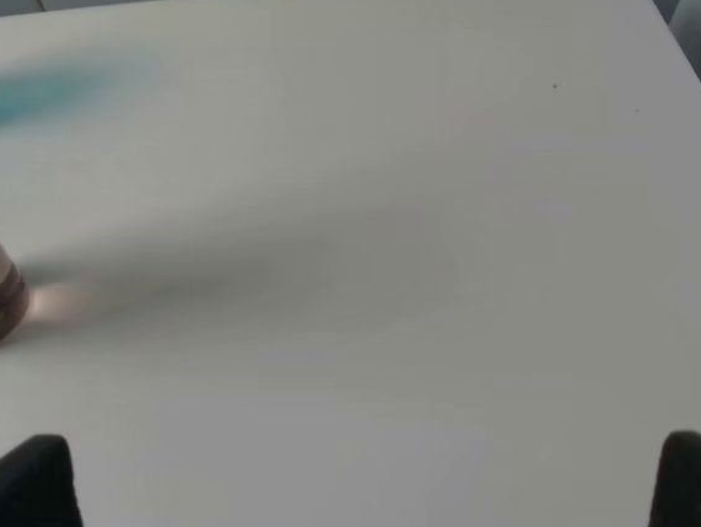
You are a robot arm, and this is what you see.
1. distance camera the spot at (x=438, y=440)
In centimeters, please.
39.1
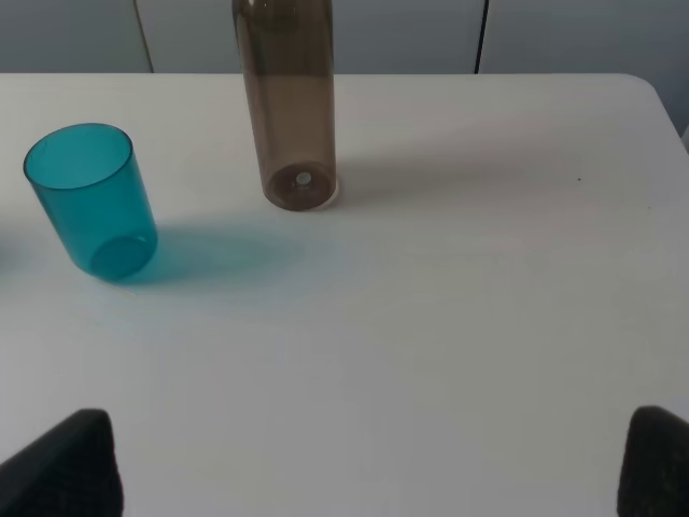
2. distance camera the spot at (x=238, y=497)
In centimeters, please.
37.2
